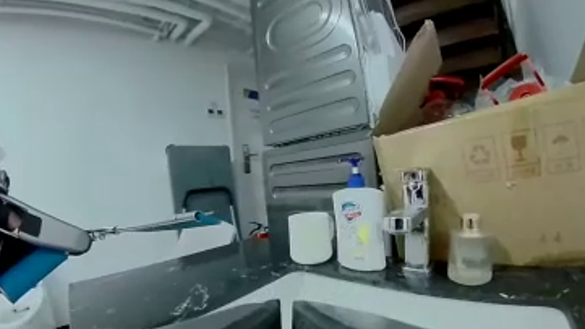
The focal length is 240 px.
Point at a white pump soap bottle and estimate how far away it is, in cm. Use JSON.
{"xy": [358, 206], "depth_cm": 40.8}
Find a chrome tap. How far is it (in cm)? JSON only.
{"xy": [409, 224], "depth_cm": 29.2}
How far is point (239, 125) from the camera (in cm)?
286.7
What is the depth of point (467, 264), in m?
0.297
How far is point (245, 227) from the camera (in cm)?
281.3
